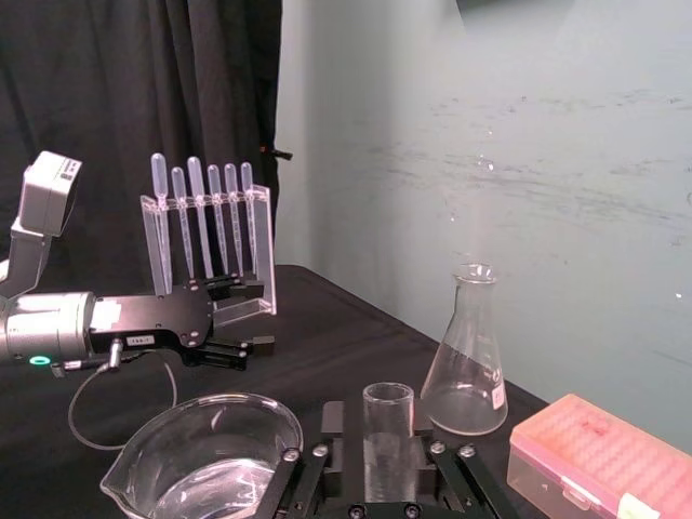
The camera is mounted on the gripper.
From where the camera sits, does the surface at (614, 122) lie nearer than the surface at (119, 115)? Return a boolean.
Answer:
true
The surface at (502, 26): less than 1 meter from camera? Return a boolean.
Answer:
true
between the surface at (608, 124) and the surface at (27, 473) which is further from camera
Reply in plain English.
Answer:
The farther one is the surface at (608, 124).
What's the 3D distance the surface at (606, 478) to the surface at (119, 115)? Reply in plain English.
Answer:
Just about 1.162 meters.
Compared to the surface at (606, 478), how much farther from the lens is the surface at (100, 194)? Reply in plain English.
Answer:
That's about 0.796 meters.
